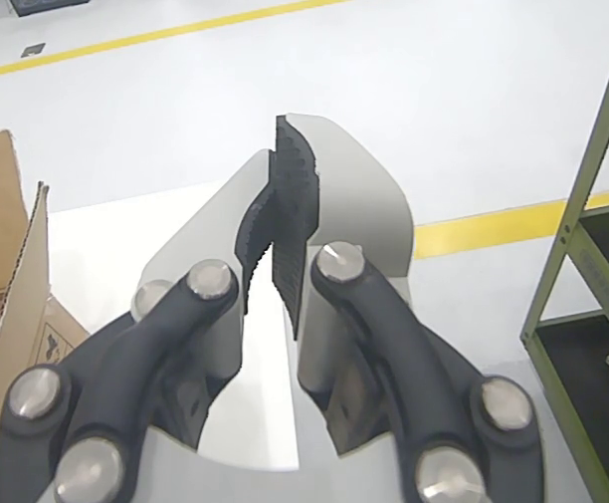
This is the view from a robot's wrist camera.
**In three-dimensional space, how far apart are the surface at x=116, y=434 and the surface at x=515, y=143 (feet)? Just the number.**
5.0

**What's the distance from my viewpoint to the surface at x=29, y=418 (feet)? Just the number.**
0.2

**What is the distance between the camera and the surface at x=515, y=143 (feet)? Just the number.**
4.6

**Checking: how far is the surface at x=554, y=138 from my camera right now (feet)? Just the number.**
4.5

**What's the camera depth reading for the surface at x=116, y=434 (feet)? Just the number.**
0.2

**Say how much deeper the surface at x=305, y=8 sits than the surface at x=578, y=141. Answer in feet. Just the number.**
2.3

